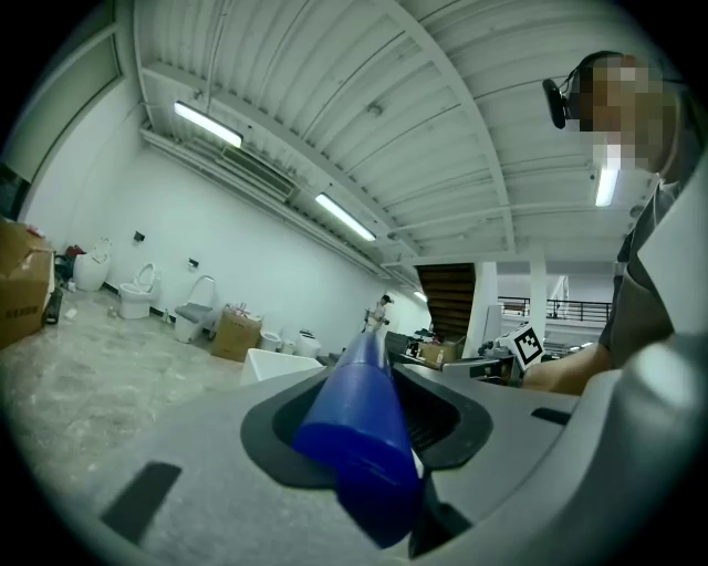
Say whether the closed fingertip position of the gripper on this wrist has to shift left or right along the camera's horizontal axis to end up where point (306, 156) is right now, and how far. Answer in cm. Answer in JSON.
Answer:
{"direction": "left", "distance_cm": 64.1}

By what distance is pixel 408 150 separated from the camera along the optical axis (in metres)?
1.467

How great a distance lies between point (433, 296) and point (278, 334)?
348.0cm

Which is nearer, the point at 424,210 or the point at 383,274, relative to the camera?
the point at 424,210

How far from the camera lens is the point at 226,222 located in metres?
2.449

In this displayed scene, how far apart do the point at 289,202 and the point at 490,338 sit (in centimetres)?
477.9

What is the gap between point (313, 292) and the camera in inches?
142.07

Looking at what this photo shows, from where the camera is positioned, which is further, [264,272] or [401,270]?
[401,270]

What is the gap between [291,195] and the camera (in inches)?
111.65

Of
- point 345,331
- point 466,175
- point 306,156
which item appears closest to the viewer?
point 466,175

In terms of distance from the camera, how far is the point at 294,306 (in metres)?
3.337

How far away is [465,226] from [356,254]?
226.0 centimetres

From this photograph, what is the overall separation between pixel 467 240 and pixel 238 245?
4.032 meters

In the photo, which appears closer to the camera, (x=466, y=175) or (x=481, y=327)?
(x=466, y=175)

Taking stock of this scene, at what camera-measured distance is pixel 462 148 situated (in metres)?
1.205

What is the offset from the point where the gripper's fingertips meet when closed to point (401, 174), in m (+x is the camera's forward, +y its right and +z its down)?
(1.688, 0.501, -1.388)

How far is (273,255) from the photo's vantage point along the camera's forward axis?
10.031ft

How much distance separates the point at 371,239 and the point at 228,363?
288.0 cm

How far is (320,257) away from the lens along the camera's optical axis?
372.0 cm

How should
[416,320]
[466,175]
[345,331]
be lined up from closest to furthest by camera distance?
[466,175] → [345,331] → [416,320]

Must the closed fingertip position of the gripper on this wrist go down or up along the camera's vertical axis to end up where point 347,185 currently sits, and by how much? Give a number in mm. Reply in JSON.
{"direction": "up", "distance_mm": 1393}

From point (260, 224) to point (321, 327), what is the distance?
253.9cm

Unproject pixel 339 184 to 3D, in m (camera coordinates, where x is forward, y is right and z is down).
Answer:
(2.019, -0.267, -1.319)

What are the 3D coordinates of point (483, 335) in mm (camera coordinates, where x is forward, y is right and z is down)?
(2649, 2345, 987)

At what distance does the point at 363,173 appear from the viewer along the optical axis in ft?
6.436

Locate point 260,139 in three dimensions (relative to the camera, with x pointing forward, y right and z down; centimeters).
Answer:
(168.1, -136.0, -198.3)

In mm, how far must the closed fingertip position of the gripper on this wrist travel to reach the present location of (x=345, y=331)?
4205
